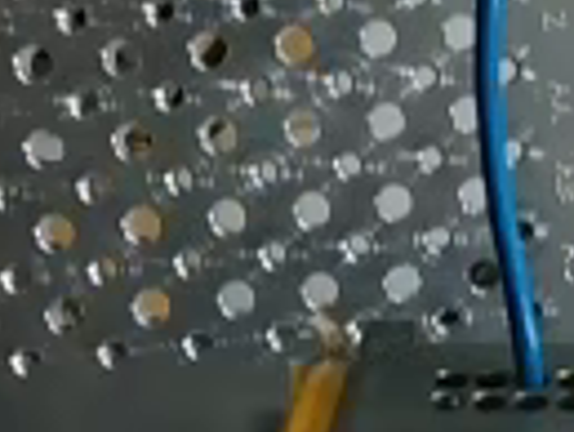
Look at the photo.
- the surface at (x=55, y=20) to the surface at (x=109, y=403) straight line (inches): 4
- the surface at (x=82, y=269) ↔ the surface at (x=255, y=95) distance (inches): 2
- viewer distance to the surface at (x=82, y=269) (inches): 13
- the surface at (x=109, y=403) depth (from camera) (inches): 13
